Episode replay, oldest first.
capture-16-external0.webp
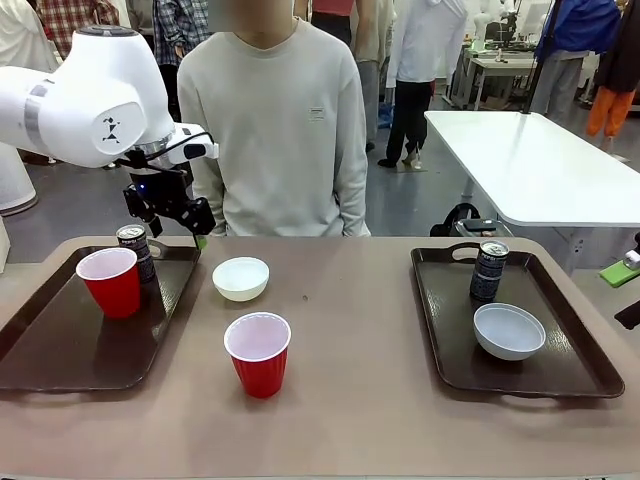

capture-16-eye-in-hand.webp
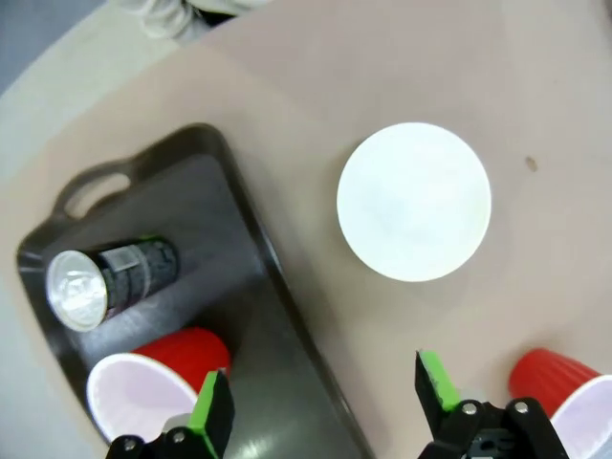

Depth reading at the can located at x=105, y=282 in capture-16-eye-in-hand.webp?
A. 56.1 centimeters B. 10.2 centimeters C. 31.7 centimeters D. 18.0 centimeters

D

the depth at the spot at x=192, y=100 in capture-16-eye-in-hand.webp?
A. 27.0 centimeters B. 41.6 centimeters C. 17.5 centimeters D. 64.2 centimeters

A

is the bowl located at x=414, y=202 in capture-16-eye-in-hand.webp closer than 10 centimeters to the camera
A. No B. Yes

A

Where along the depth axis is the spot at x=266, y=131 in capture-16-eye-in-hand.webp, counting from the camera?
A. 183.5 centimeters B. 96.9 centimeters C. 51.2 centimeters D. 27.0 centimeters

D

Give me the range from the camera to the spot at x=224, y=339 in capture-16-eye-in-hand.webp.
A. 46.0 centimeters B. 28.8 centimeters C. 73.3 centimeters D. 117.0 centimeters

B

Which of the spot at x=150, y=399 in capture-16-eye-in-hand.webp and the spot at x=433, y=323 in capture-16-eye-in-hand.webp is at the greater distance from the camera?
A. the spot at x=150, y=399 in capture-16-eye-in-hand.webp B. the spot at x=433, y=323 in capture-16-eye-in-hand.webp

B

